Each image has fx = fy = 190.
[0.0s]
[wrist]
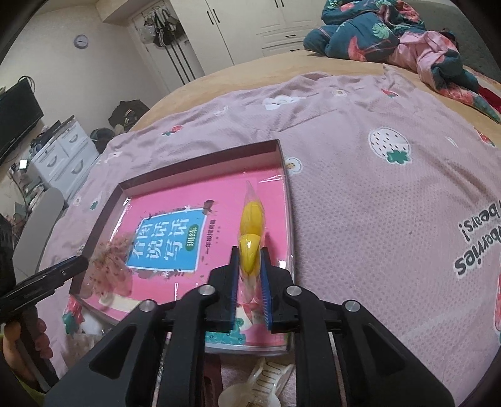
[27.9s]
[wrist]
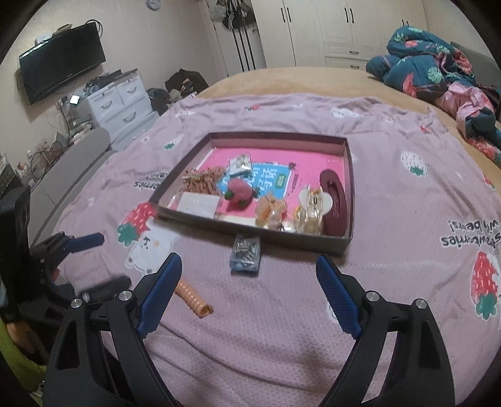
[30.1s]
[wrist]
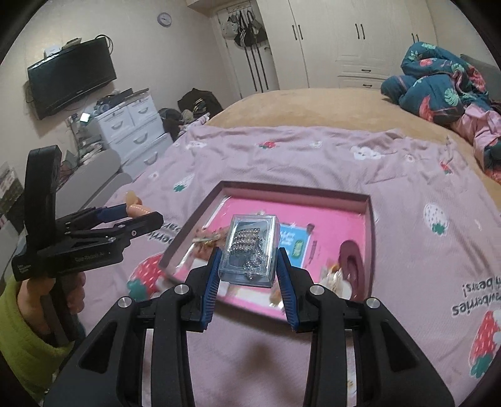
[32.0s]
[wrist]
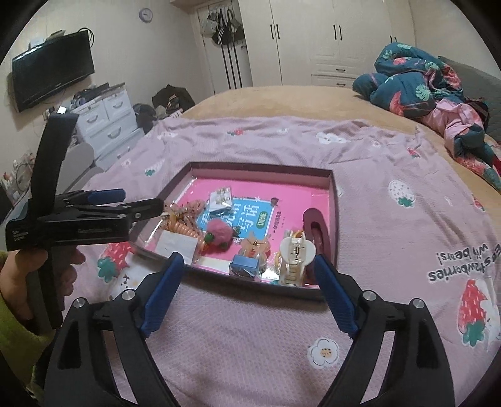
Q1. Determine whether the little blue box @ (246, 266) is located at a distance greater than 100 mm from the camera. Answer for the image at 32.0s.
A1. yes

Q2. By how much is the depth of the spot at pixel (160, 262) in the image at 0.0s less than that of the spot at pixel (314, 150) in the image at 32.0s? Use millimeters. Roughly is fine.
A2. 228

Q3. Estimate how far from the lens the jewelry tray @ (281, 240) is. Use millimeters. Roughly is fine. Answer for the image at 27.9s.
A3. 224

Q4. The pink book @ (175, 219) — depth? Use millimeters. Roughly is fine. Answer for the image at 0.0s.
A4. 240

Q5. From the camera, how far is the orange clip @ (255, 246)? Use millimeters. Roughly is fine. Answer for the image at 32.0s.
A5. 238

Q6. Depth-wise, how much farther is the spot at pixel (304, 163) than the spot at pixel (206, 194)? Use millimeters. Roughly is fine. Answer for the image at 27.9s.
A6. 49

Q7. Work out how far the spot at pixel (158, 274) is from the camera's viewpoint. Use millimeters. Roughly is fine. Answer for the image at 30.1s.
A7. 301

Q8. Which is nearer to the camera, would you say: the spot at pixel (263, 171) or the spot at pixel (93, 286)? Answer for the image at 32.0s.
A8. spot at pixel (93, 286)

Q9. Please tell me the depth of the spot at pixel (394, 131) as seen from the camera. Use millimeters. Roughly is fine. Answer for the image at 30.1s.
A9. 448

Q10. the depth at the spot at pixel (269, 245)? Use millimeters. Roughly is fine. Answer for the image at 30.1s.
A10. 109

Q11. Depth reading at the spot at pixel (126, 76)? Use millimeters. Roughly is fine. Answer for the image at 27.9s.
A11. 1029

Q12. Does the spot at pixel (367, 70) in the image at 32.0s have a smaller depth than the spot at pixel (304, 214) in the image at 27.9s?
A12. no

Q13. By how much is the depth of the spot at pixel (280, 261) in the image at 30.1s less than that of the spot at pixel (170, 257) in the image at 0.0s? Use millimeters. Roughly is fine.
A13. 102

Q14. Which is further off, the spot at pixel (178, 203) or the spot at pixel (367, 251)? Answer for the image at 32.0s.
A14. spot at pixel (178, 203)

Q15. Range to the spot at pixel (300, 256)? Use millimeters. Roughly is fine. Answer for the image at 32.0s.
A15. 197

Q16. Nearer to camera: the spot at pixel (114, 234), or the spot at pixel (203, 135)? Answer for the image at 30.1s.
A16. spot at pixel (114, 234)

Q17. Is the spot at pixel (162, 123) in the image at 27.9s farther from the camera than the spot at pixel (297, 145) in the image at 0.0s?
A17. yes

